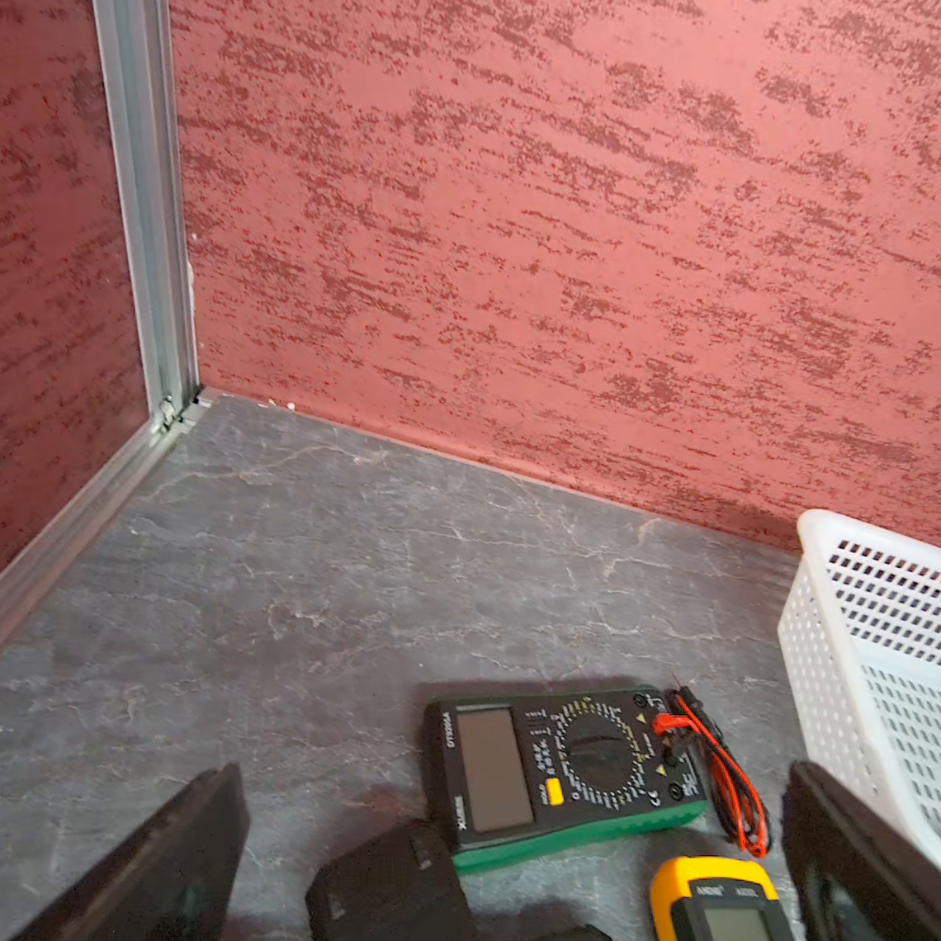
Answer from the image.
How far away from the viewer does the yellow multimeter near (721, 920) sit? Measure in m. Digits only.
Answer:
0.286
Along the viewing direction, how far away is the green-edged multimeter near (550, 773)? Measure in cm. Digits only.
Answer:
32.5
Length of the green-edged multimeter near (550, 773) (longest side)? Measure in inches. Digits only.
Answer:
5.9
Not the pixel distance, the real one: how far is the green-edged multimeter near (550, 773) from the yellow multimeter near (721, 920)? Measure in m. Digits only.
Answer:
0.107
